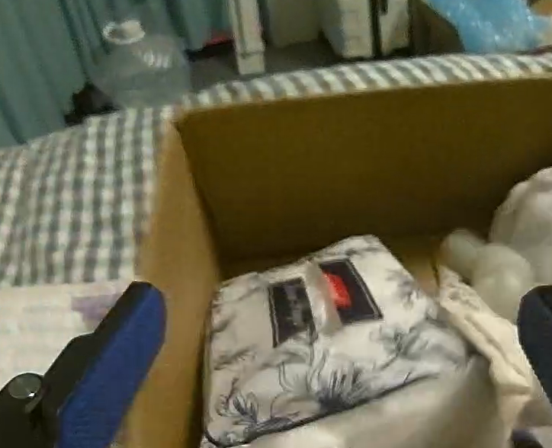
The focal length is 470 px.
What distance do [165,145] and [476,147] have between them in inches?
5.47

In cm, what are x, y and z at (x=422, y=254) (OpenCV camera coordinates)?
(7.9, 1.8, 24.9)

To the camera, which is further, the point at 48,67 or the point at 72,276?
the point at 48,67

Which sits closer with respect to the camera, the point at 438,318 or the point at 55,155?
the point at 438,318

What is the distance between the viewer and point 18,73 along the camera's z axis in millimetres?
1424

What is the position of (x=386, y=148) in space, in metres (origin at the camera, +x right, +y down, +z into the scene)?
(0.049, -0.033, 0.202)

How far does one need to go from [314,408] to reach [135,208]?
0.819ft

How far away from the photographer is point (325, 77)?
0.378 m

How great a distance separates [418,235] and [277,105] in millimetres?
119

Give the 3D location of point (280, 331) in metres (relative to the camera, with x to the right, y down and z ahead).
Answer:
(0.001, 0.035, 0.150)

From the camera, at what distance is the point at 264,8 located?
1.889 m

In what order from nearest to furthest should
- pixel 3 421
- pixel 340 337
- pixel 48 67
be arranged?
pixel 3 421 < pixel 340 337 < pixel 48 67

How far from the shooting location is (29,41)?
149.8 cm

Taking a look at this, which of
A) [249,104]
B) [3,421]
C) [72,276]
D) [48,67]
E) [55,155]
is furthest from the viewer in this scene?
[48,67]

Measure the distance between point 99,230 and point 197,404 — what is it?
0.200 metres

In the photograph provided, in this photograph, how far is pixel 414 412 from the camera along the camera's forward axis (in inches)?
4.39

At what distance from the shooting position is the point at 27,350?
0.254 m

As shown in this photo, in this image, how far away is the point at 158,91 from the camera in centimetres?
142.2

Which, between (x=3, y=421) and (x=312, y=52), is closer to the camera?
(x=3, y=421)

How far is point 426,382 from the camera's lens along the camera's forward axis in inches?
4.52

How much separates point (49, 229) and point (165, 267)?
0.729 ft

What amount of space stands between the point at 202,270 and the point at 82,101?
179.7 cm

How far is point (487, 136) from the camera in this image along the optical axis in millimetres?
199
